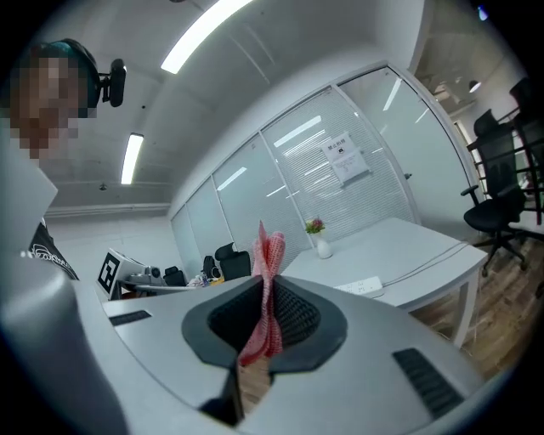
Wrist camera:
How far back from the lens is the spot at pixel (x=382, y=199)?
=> roughly 1.05 meters
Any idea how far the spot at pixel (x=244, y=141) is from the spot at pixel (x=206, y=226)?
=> roughly 1.76 meters
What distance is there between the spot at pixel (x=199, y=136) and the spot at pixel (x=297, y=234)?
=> roughly 3.00 meters
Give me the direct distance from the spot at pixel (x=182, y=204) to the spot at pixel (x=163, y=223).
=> roughly 1.26 meters
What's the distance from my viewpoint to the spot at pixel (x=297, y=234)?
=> roughly 1.52 meters
